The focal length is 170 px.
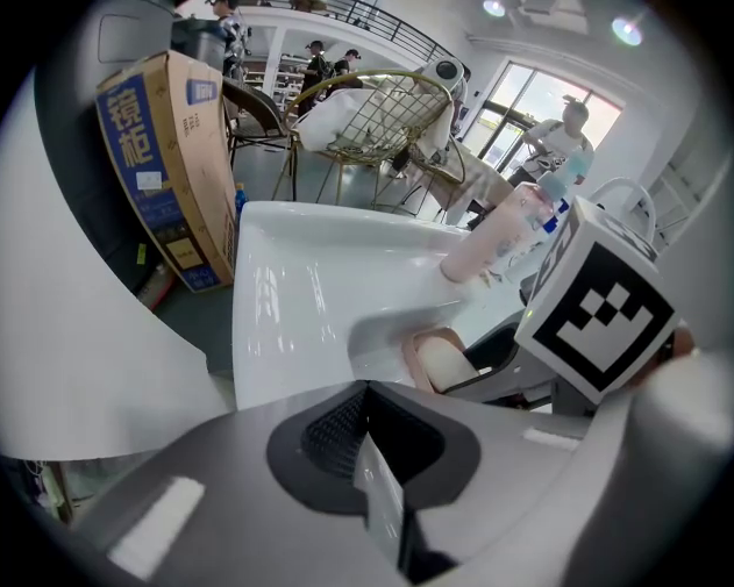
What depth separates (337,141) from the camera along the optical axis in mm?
389

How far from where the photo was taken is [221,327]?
48.5cm

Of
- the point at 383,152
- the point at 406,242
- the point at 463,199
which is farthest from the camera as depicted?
the point at 463,199

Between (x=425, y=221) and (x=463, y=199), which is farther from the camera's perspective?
(x=463, y=199)

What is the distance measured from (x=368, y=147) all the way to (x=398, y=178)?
1.596 meters

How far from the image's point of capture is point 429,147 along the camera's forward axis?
48.8 centimetres

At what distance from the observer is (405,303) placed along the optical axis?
0.165m

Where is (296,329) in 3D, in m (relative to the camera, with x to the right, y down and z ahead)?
(-0.044, 0.023, 0.104)

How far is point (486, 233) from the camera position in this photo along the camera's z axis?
15.5cm

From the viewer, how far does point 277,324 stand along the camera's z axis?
98 millimetres

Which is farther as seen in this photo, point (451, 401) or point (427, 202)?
point (427, 202)

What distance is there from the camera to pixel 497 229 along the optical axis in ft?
0.477

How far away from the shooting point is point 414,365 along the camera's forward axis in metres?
0.172

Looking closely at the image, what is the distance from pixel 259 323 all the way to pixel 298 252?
71 millimetres

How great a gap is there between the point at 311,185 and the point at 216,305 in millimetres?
1055

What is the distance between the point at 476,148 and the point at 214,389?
249.00 inches

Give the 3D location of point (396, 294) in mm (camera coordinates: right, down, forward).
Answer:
(27, 1, 165)

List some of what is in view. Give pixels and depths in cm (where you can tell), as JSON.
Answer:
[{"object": "wire chair", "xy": [376, 124]}, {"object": "cardboard box", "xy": [168, 159]}, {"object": "soap", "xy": [446, 367], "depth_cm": 17.0}]
